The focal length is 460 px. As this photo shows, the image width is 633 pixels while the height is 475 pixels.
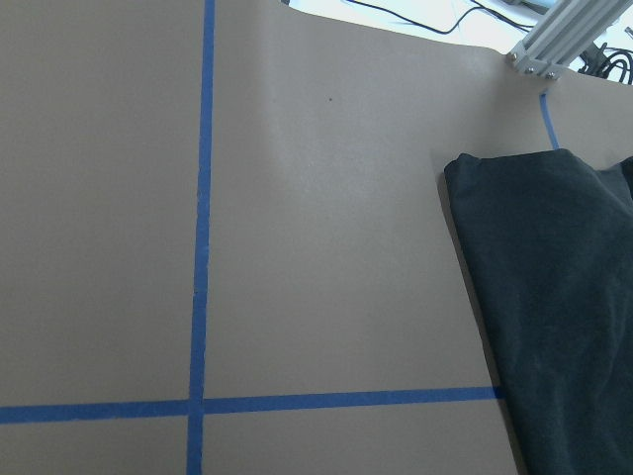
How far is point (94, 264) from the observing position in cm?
32.4

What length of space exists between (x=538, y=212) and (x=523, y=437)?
21.0 centimetres

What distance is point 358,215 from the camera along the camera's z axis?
41.1cm

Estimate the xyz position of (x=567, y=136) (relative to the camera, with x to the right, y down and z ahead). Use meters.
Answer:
(0.300, -0.125, 0.550)

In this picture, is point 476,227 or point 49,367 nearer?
point 49,367

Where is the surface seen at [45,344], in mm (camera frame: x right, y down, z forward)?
(-175, 67, 295)

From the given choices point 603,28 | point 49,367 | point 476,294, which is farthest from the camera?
point 603,28

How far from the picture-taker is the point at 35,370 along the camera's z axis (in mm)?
287

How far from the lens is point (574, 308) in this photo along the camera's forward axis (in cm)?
42.5

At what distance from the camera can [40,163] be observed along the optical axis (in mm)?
342

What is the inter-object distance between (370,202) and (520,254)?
0.151m

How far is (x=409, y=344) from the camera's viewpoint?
373mm

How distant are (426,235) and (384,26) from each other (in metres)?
0.425

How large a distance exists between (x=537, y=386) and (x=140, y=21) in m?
0.478

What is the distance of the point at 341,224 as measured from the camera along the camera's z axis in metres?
0.401

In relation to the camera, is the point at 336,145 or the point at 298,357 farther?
the point at 336,145

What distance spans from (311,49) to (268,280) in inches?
10.22

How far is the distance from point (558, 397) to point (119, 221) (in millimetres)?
383

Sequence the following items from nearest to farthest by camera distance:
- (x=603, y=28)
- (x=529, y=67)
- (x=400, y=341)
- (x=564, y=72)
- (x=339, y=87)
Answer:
(x=400, y=341) < (x=339, y=87) < (x=603, y=28) < (x=529, y=67) < (x=564, y=72)

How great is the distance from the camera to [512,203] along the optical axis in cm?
45.8

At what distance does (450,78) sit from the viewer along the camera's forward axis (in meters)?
0.527

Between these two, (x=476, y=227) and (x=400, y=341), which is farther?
(x=476, y=227)

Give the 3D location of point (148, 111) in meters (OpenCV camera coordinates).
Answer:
(-0.142, -0.109, 0.388)
